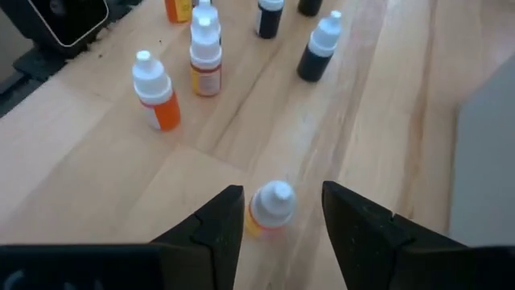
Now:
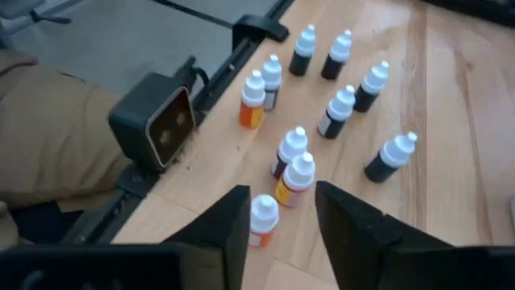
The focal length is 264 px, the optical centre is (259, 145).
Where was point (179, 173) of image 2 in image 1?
[90, 60]
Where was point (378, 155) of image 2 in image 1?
[307, 46]
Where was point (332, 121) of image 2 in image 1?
[264, 11]
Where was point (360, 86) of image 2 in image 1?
out of view
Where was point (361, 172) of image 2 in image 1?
[294, 71]
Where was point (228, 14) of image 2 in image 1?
out of view
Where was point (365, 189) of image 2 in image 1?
[295, 88]
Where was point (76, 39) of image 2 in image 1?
out of view
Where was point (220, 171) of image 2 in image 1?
[136, 61]
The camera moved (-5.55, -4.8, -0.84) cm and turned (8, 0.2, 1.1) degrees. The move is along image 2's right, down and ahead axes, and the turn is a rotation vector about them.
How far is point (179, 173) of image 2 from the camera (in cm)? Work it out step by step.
Same point in image 1: (90, 60)
Lens distortion: small
Without the rotation = (90, 60) rotated by (-8, -0.2, -1.1) degrees = (93, 102)
Parallax in x = 93 - 179 = -86 px
Pixels from centre = 93 - 259 = -166 px
Depth = (focal length * move right - pixels from centre * move ahead) / parallax = (264 * (-5.55) - (-166) * (-0.84)) / (-86) = (-1465.2 - 139.44) / (-86) = -1604.64 / (-86) = 18.7 cm
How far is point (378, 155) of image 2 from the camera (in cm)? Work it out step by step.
Same point in image 1: (307, 46)
Lens distortion: small
Without the rotation = (307, 46) rotated by (-8, -0.2, -1.1) degrees = (303, 85)
Parallax in x = 303 - 378 = -75 px
Pixels from centre = 303 - 259 = 44 px
Depth = (focal length * move right - pixels from centre * move ahead) / parallax = (264 * (-5.55) - 44 * (-0.84)) / (-75) = (-1465.2 - (-36.96)) / (-75) = -1428.24 / (-75) = 19.0 cm
